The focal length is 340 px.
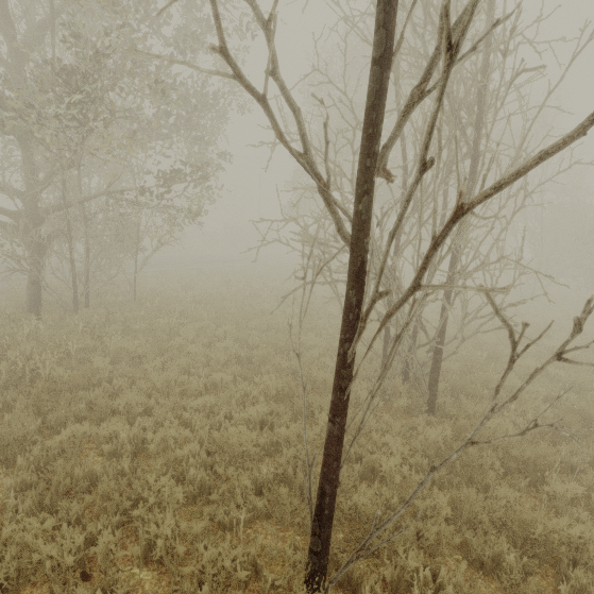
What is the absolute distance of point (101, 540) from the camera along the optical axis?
11.0 ft

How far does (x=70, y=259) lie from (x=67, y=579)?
921 centimetres

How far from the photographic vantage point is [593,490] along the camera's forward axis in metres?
5.16

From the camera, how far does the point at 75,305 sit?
1063 centimetres

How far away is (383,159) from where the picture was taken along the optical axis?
2.24 metres

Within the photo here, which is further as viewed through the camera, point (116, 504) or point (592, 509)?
point (592, 509)

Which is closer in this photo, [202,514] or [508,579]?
[508,579]

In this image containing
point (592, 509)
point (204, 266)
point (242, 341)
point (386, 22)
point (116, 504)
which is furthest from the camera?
point (204, 266)

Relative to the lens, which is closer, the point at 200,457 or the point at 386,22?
the point at 386,22

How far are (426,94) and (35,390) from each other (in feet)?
22.2

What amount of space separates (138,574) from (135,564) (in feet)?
0.31

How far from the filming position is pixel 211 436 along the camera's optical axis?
5.08 metres

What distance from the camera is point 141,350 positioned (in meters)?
8.21

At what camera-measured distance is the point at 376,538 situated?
11.8 ft

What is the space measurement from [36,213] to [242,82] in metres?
10.3

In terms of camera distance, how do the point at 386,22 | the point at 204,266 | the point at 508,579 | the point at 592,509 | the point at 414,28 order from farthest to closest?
the point at 204,266 > the point at 414,28 > the point at 592,509 > the point at 508,579 > the point at 386,22

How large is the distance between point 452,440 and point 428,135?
214 inches

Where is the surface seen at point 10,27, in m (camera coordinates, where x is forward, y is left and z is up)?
(8.01, 7.20, 6.76)

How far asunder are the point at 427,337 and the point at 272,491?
163 inches

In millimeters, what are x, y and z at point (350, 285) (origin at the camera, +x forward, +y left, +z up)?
(2484, -378, 86)

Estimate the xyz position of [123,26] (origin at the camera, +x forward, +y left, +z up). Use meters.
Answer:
(6.09, 3.25, 5.07)

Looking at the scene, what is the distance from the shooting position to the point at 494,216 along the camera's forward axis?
4.21m

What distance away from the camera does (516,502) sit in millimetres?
5010
